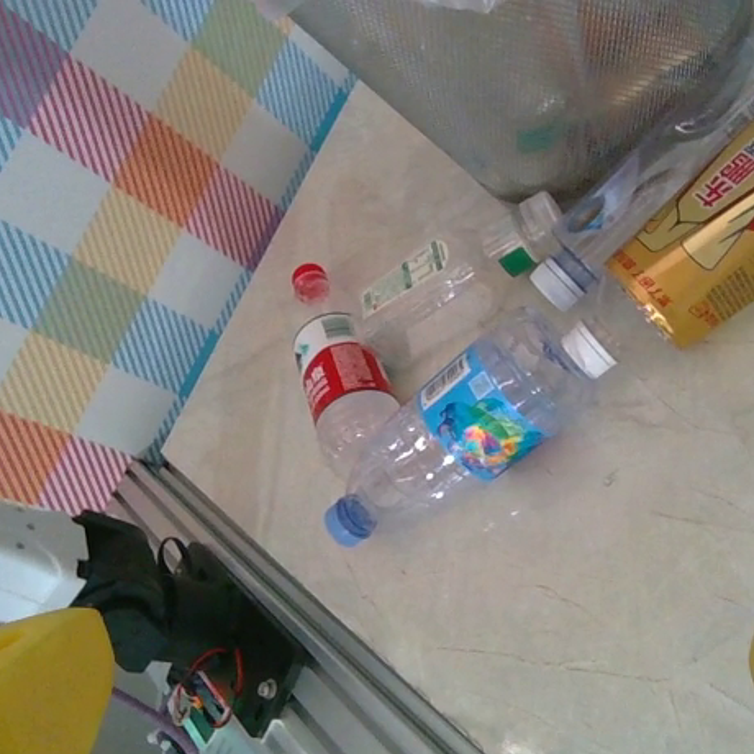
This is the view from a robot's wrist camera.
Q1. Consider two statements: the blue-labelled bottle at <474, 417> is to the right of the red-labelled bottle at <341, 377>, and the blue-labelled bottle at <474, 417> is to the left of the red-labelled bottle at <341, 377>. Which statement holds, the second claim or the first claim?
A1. the first claim

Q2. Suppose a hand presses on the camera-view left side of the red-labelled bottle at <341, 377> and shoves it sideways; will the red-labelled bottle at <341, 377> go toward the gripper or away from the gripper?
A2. toward the gripper

